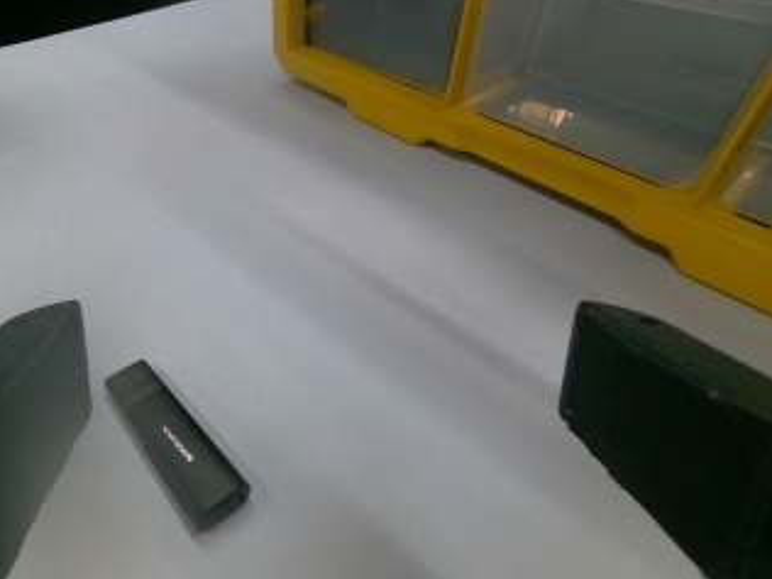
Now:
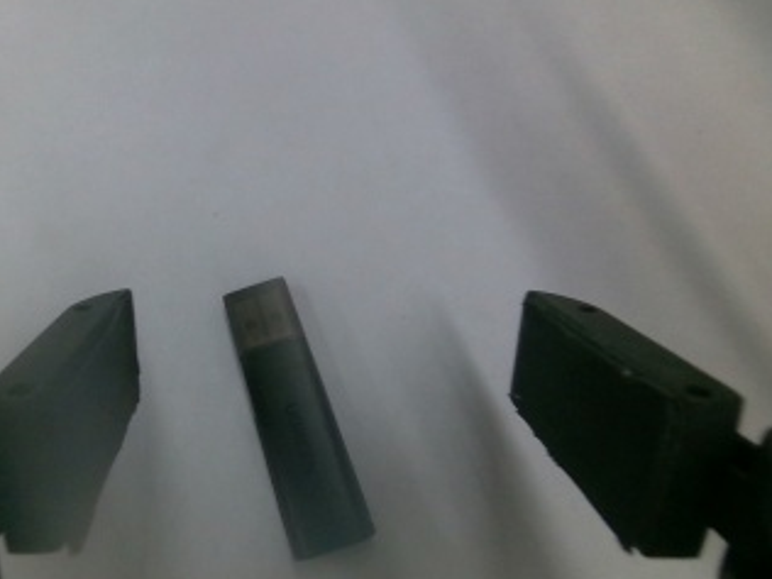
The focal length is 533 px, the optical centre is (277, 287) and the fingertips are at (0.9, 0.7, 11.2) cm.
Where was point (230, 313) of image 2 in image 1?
[111, 389]
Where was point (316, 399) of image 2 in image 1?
[186, 420]
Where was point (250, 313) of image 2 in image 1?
[125, 384]
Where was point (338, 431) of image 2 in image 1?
[207, 435]
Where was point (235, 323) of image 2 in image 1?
[116, 393]
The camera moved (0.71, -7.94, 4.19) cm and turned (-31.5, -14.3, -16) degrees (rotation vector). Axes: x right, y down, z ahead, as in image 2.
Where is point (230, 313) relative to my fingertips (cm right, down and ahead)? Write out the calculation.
Match in image 1: (111, 389)
Lens distortion: small
Without the rotation = (111, 389) rotated by (31.5, 14.3, 16) degrees = (265, 57)
Parallax in y = 57 - 313 = -256 px
Pixels from centre = 57 - 287 = -230 px
Depth = (focal length * move down - pixels from centre * move ahead) / parallax = (533 * (-7.94) - (-230) * 4.19) / (-256) = (-4232.02 - (-963.7)) / (-256) = -3268.32 / (-256) = 12.8 cm
Right of the camera = (x - centre x) * depth / focal length = (230 - 277) * 12.8 / 533 = -1.1 cm
Down from the camera = (y - centre y) * depth / focal length = (313 - 287) * 12.8 / 533 = 0.6 cm
Offset = (right, down, depth) - fingertips = (-1.1, 0.6, 12.8) - (0.9, 0.7, 11.2) = (-2.0, -0.1, 1.6) cm
Would the fingertips close on that exact spot? maybe
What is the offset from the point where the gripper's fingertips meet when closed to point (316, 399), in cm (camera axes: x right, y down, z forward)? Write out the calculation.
Match in image 1: (186, 420)
Lens distortion: small
Without the rotation = (186, 420) rotated by (31.5, 14.3, 16) degrees = (330, 110)
Parallax in y = 110 - 399 = -289 px
Pixels from centre = 110 - 287 = -177 px
Depth = (focal length * move down - pixels from centre * move ahead) / parallax = (533 * (-7.94) - (-177) * 4.19) / (-289) = (-4232.02 - (-741.63)) / (-289) = -3490.39 / (-289) = 12.1 cm
Right of the camera = (x - centre x) * depth / focal length = (316 - 277) * 12.1 / 533 = 0.9 cm
Down from the camera = (y - centre y) * depth / focal length = (399 - 287) * 12.1 / 533 = 2.5 cm
Offset = (right, down, depth) - fingertips = (0.9, 2.5, 12.1) - (0.9, 0.7, 11.2) = (0.0, 1.8, 0.9) cm
Would the fingertips close on that exact spot? no
